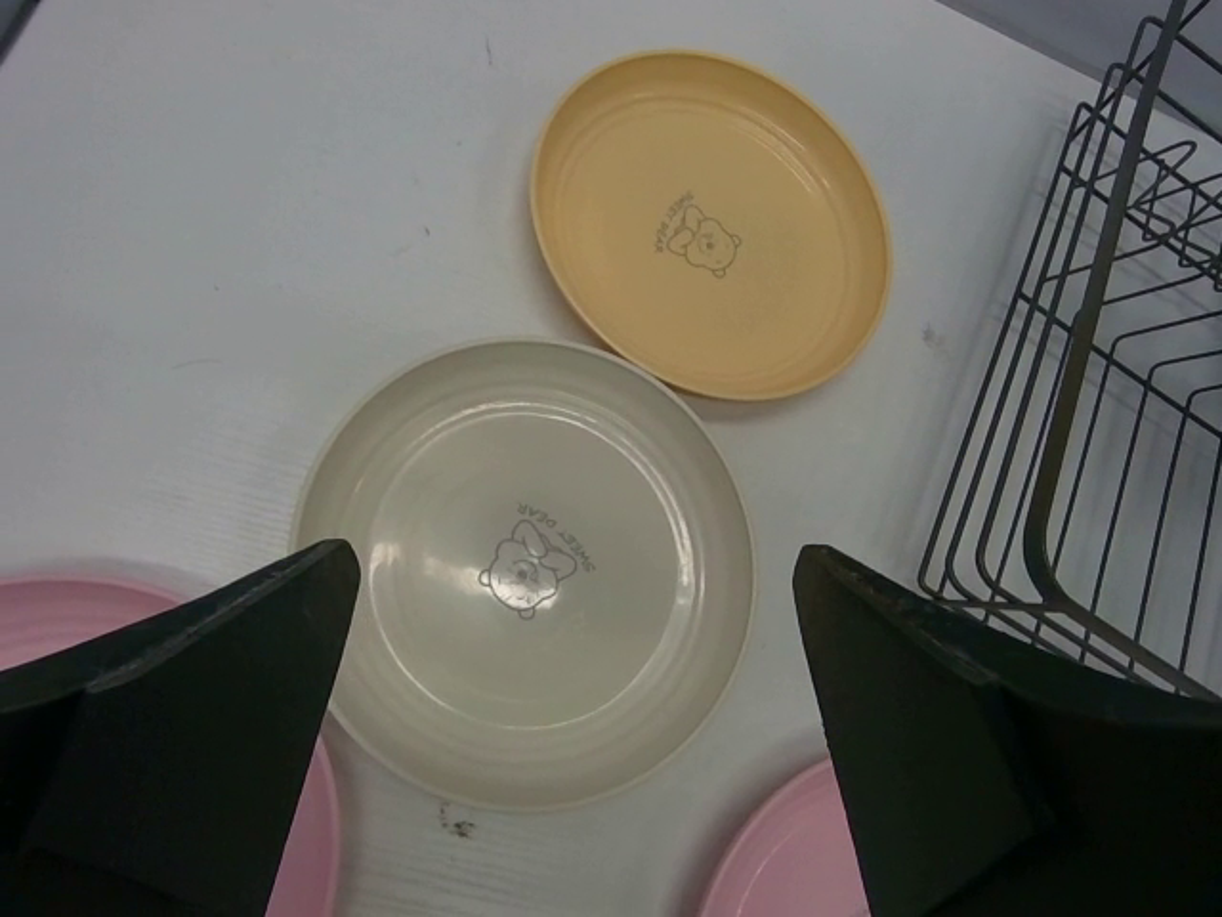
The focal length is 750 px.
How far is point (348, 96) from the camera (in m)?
0.37
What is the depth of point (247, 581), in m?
0.12
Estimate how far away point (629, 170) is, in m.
0.40
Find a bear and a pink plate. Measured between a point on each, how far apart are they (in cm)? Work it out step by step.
Bear: pixel (527, 572), depth ≈ 32.9 cm
Pink plate: pixel (48, 616), depth ≈ 27.2 cm
Difference in the image plane ≈ 17.2 cm
Depth difference = 32.9 − 27.2 = 5.7 cm
Total distance = √(difference in the image plane² + depth difference²) = √(17.2² + 5.7²) = 18.1 cm
